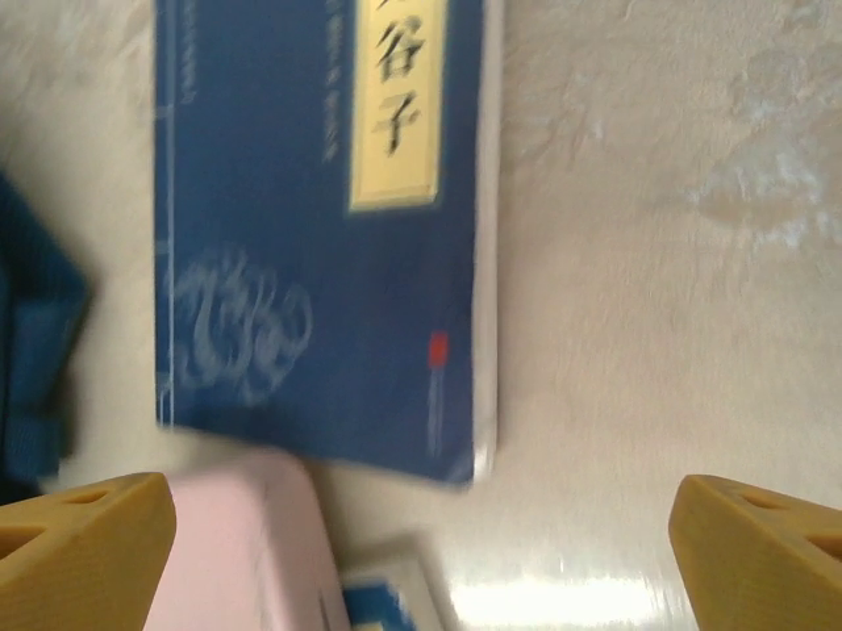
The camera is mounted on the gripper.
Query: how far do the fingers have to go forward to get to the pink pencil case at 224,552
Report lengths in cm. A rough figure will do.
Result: 3
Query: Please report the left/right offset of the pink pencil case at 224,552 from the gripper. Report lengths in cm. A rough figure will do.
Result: 6 to the left
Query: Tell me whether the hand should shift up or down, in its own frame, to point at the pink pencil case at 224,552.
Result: down
